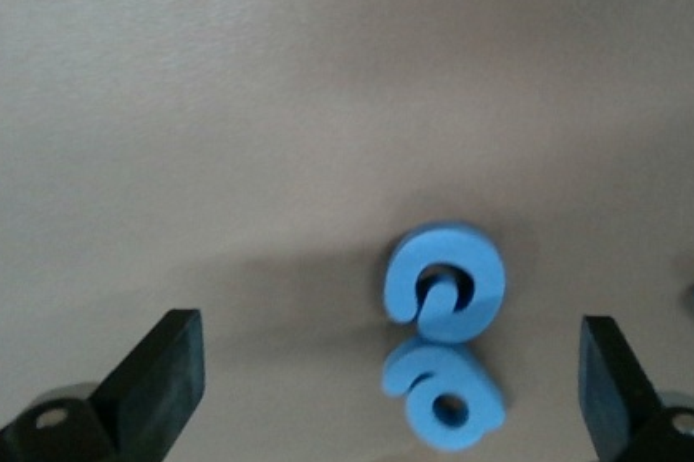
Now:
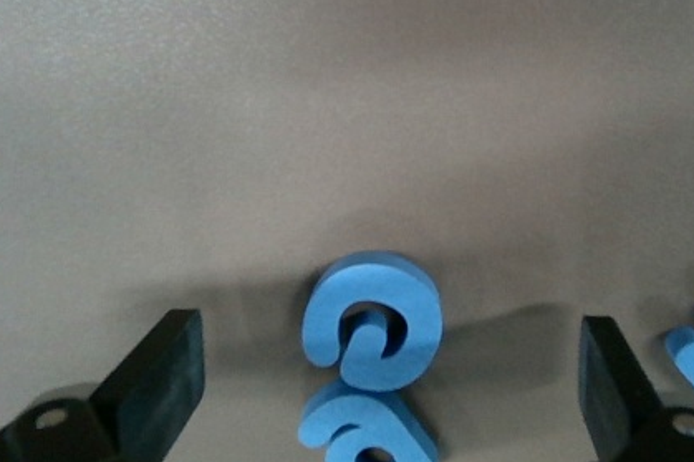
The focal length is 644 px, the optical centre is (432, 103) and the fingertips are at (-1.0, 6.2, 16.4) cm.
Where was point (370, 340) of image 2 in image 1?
[443, 297]
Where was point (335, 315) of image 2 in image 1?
[412, 277]
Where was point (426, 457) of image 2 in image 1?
[493, 401]
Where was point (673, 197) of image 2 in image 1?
out of view
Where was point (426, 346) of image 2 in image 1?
[492, 301]
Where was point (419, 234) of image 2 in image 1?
[481, 204]
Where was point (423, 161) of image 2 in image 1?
[482, 141]
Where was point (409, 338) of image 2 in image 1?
[477, 294]
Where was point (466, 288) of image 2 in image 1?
[523, 249]
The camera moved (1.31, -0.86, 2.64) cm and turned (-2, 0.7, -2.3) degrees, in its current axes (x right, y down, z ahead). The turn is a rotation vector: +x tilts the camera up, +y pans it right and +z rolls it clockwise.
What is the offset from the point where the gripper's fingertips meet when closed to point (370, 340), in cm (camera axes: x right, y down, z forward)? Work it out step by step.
Match in image 1: (443, 297)
Lens distortion: small
Without the rotation = (443, 297) rotated by (2, -0.7, 2.3) degrees = (428, 273)
Disparity in y = 273 - 340 = -67 px
Pixels from centre = 273 - 103 = 170 px
Depth = (focal length × move down - pixels from centre × move ahead) / disparity = (644 × (-0.86) - 170 × 2.64) / (-67) = (-553.84 - 448.8) / (-67) = -1002.64 / (-67) = 15.0 cm
Right of the camera = (x - centre x) × depth / focal length = (370 - 432) × 15.0 / 644 = -1.4 cm
Down from the camera = (y - centre y) × depth / focal length = (340 - 103) × 15.0 / 644 = 5.5 cm
From the fingertips = (right, down, depth) - fingertips = (-1.4, 5.5, 15.0) - (-1.0, 6.2, 16.4) = (-0.4, -0.7, -1.4) cm
If I closed now, would that point be between the fingertips? yes
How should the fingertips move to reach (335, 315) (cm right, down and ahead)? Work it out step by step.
Match in image 1: (412, 277)
Lens distortion: small
Without the rotation = (412, 277) rotated by (2, -0.7, 2.3) degrees = (398, 252)
Disparity in x = 398 - 335 = 63 px
Pixels from centre = 398 - 432 = -34 px
Depth = (focal length × move right - pixels from centre × move ahead) / disparity = (644 × 1.31 - (-34) × 2.64) / 63 = (843.64 - (-89.76)) / 63 = 933.4 / 63 = 14.8 cm
Right of the camera = (x - centre x) × depth / focal length = (335 - 432) × 14.8 / 644 = -2.2 cm
Down from the camera = (y - centre y) × depth / focal length = (315 - 103) × 14.8 / 644 = 4.9 cm
From the fingertips = (right, down, depth) - fingertips = (-2.2, 4.9, 14.8) - (-1.0, 6.2, 16.4) = (-1.2, -1.3, -1.6) cm
If I closed now, would that point be between the fingertips? maybe
